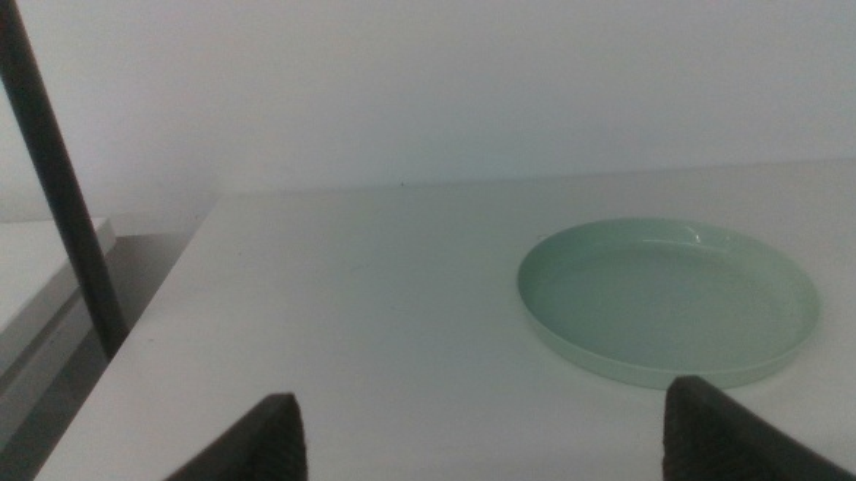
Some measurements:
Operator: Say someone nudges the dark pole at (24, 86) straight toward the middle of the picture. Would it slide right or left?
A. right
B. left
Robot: A.
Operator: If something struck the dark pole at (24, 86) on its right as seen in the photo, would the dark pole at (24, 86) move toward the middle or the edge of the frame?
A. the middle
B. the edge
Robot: B.
